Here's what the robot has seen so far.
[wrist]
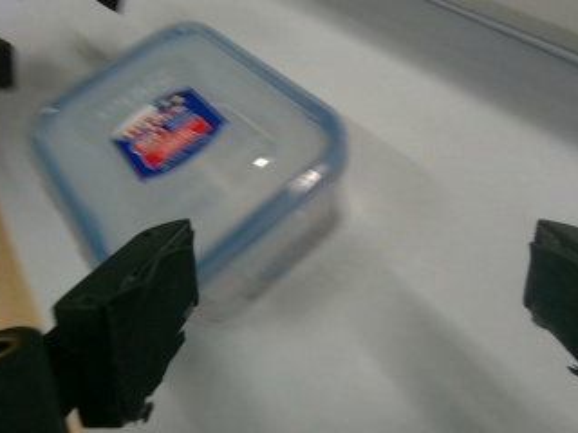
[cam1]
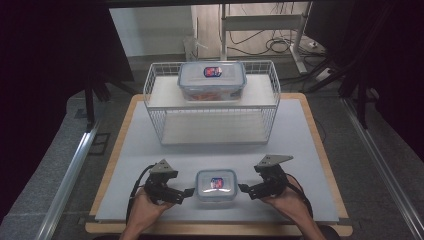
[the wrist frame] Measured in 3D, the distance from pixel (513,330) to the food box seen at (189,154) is 13.3 centimeters.
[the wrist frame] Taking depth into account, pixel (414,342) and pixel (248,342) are 6.4 centimeters apart.
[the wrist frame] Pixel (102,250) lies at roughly 13.2 centimeters from the camera.
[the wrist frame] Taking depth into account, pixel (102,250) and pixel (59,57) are 23.7 centimeters apart.
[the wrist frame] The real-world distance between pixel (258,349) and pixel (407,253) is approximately 7.0 centimeters.
